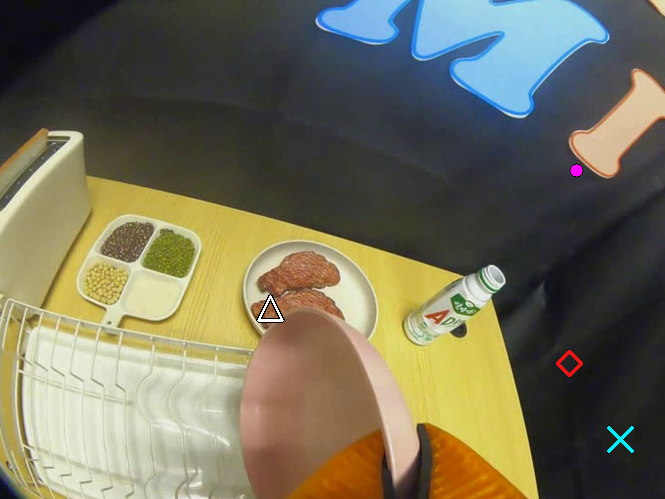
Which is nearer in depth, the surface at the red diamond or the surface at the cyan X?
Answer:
The surface at the cyan X
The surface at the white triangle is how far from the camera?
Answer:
Approx. 42.3 cm
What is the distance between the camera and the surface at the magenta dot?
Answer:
Approx. 47.8 cm
